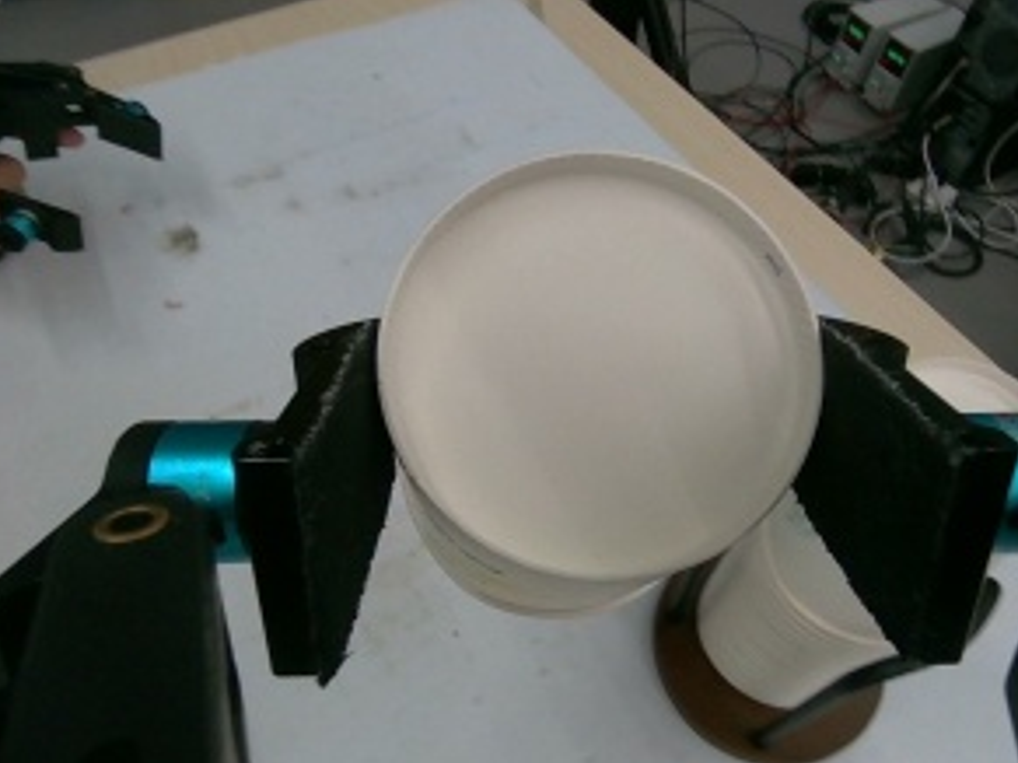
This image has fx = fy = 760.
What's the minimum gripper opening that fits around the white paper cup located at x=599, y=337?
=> It's about 5.7 centimetres across.
